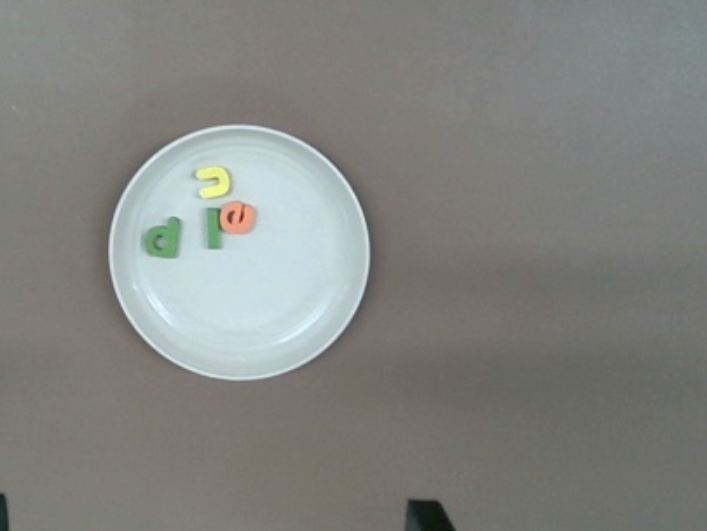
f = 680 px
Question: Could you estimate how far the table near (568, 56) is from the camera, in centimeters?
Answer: 50.2 cm

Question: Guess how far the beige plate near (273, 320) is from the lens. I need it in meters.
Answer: 0.545 m

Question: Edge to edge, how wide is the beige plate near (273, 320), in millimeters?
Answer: 199 mm

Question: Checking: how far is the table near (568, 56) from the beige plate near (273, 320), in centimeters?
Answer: 30.0 cm

